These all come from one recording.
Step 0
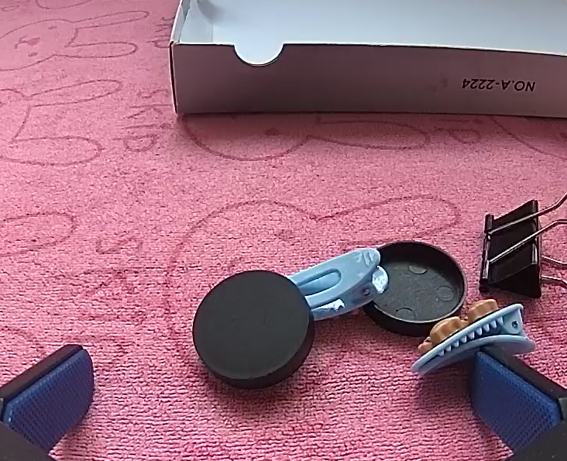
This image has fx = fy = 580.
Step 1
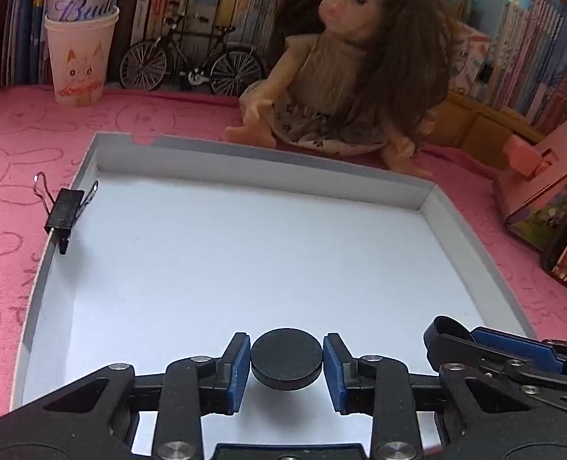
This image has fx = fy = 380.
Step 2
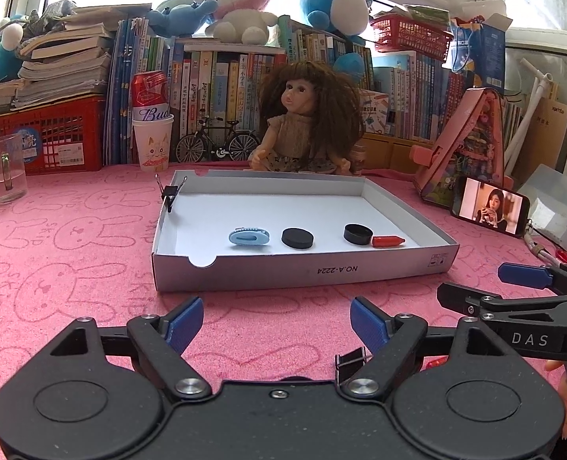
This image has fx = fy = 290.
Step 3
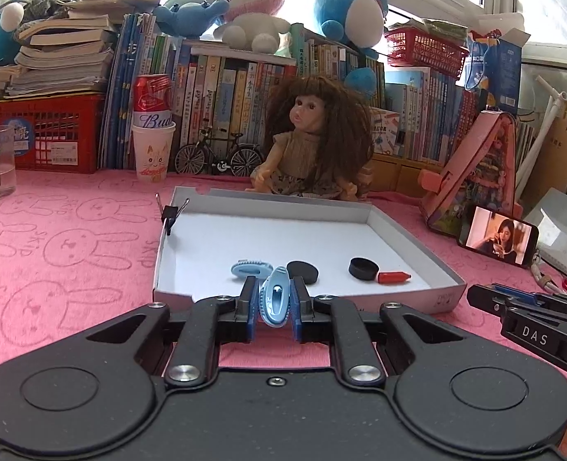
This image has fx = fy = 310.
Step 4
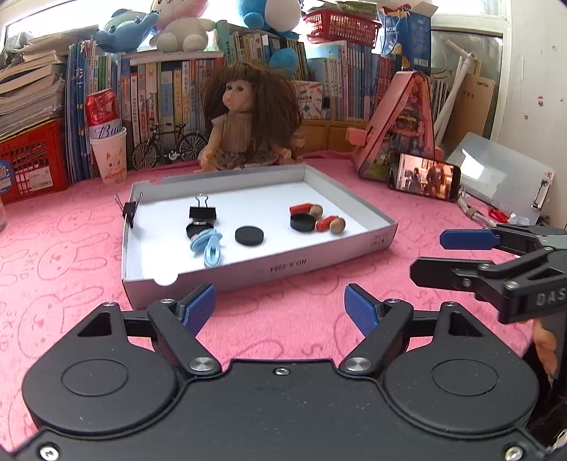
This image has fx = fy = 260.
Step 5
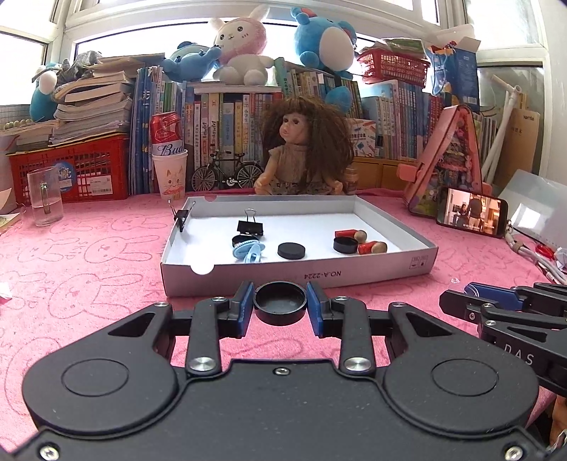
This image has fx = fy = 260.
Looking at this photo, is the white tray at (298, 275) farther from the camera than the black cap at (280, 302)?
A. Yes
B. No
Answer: A. Yes
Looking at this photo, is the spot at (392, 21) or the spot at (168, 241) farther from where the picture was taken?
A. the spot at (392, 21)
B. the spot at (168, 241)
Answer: A. the spot at (392, 21)
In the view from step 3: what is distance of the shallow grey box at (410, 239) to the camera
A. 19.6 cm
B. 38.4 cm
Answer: B. 38.4 cm
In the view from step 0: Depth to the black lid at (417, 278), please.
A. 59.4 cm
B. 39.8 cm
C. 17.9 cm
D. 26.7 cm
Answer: C. 17.9 cm
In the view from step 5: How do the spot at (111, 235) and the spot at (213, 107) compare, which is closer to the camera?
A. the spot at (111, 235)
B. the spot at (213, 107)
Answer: A. the spot at (111, 235)
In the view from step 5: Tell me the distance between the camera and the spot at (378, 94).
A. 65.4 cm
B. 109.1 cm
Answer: A. 65.4 cm
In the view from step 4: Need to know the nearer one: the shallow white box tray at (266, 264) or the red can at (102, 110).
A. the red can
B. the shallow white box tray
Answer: B. the shallow white box tray
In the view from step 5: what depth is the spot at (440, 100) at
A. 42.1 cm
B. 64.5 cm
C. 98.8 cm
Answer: B. 64.5 cm
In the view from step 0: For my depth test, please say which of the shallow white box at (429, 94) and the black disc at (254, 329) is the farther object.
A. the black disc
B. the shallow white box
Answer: B. the shallow white box
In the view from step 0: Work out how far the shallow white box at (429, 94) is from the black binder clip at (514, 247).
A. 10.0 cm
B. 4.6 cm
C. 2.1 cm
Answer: A. 10.0 cm
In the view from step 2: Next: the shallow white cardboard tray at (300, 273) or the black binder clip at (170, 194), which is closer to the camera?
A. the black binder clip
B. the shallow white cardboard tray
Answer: B. the shallow white cardboard tray
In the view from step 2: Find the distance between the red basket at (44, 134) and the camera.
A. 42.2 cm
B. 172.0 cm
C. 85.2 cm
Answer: A. 42.2 cm
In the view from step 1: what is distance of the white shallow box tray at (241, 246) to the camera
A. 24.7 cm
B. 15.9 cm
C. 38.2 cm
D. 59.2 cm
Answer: A. 24.7 cm
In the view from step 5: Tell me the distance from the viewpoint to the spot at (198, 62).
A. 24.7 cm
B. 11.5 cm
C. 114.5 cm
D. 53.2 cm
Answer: D. 53.2 cm
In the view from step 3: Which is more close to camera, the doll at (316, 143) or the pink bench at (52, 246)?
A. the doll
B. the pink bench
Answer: B. the pink bench
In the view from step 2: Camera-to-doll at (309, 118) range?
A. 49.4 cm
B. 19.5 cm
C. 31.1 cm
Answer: A. 49.4 cm
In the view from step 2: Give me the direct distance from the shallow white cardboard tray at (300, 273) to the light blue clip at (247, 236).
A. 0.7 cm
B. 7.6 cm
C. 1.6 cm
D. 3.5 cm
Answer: B. 7.6 cm
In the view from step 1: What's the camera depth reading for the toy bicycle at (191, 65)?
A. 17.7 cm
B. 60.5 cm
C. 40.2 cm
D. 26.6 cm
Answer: C. 40.2 cm
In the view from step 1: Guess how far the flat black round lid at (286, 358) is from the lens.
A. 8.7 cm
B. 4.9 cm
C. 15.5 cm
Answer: C. 15.5 cm
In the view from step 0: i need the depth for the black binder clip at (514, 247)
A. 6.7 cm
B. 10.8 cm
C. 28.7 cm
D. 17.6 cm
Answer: D. 17.6 cm
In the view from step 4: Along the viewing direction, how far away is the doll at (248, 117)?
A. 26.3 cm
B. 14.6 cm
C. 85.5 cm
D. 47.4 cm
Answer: D. 47.4 cm
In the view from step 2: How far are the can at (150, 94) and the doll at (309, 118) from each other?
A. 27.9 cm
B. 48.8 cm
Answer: A. 27.9 cm
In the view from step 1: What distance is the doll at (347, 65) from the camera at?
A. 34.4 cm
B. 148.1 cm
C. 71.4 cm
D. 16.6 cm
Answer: A. 34.4 cm
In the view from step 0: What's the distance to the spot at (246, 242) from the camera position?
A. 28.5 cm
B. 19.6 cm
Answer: B. 19.6 cm
